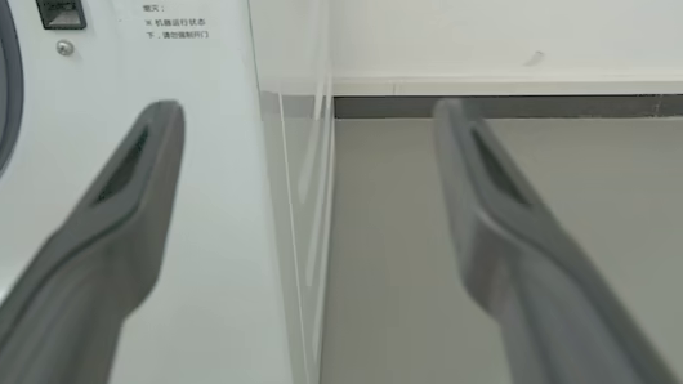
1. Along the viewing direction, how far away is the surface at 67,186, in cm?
38.2
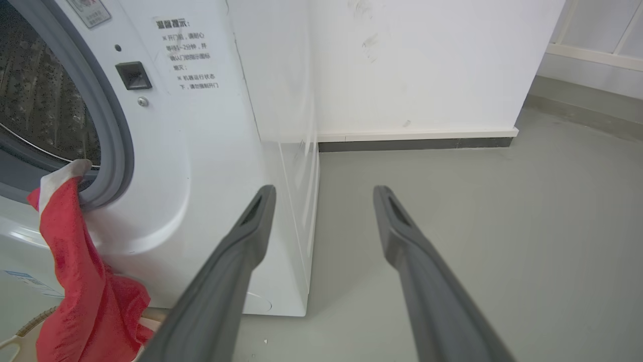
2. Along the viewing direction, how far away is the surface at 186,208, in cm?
28.2
